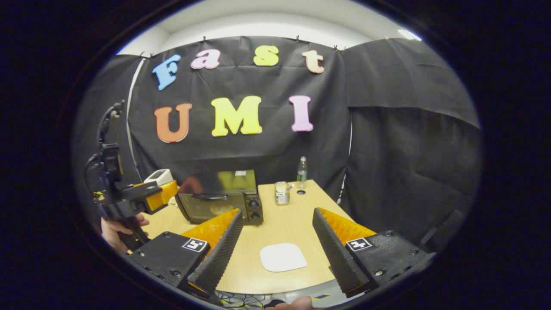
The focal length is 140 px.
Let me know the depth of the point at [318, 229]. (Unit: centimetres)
11.4

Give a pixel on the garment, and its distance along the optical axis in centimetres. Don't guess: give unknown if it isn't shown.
unknown

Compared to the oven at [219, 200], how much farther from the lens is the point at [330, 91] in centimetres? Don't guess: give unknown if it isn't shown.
52.4

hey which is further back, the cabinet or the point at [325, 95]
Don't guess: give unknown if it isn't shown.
unknown

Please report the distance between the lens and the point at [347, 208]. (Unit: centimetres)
116.6

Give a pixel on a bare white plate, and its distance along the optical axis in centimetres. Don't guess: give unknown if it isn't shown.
[283, 257], 34.4 cm

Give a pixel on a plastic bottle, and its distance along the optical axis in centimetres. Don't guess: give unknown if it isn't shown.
[302, 168], 82.6 cm

